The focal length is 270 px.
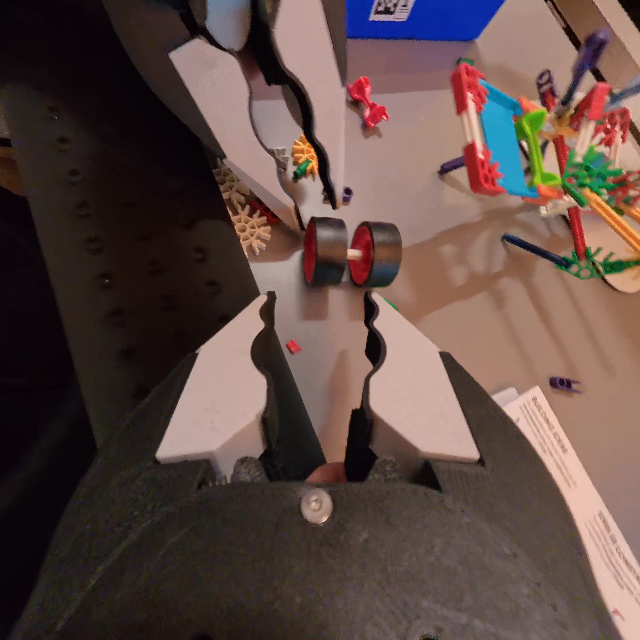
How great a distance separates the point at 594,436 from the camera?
0.211 metres

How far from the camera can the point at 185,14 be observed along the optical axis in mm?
112

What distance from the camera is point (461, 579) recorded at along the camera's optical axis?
0.041m

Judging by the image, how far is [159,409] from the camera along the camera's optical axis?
0.233 feet

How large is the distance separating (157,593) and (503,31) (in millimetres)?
535

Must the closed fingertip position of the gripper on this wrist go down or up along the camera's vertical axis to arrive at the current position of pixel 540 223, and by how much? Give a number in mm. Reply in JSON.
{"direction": "up", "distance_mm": 77}

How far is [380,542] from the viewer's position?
4.5 cm

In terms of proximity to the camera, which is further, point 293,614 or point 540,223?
point 540,223

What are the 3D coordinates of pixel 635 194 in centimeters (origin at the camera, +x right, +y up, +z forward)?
(20.7, 8.2, 17.6)

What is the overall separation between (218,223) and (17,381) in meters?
0.137

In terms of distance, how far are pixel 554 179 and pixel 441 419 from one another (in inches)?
7.42

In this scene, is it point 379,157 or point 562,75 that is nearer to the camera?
point 379,157

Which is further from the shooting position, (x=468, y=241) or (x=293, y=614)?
(x=468, y=241)

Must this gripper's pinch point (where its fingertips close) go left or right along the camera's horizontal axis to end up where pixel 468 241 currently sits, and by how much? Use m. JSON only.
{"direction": "right", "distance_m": 0.128}

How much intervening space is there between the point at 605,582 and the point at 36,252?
0.421m

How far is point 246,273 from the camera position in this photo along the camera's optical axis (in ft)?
0.536

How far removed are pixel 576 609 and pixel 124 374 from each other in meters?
0.165

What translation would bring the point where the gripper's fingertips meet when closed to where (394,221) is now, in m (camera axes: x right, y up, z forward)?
(0.060, 0.065, 0.066)

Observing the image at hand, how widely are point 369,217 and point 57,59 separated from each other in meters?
0.219

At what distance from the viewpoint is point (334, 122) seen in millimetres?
146

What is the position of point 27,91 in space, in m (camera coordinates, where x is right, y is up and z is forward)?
(-0.169, 0.132, 0.155)

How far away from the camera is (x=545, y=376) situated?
21.5cm

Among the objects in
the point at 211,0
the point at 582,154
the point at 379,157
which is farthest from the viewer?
the point at 379,157

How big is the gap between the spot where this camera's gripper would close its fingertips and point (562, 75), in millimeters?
447

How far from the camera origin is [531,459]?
0.201 ft

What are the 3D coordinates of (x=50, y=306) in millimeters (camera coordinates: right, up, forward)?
(-158, 8, 157)

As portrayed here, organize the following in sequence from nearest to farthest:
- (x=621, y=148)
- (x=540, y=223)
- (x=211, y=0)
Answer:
(x=211, y=0)
(x=540, y=223)
(x=621, y=148)
